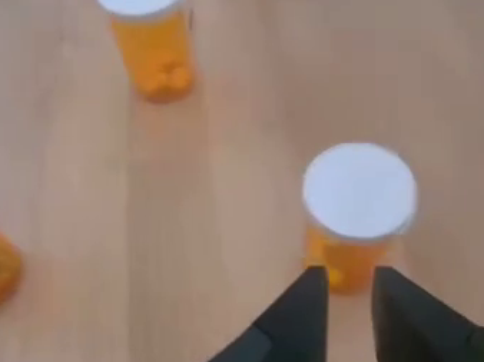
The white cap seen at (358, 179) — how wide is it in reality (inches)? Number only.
1.8
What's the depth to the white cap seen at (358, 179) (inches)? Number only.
7.5
